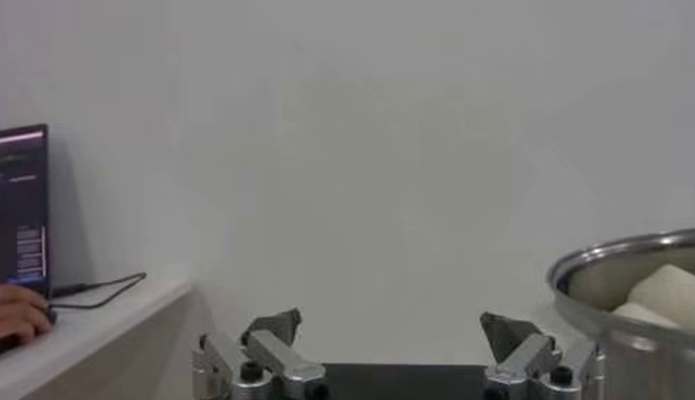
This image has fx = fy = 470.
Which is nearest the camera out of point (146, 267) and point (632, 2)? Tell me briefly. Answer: In the depth comparison of point (146, 267) and point (632, 2), the closer one is point (632, 2).
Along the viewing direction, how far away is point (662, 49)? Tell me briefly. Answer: Point (662, 49) lies at roughly 23.2 inches from the camera.
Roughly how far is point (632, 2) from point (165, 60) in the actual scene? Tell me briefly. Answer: Going straight from point (632, 2) to point (165, 60) covers 25.5 inches.
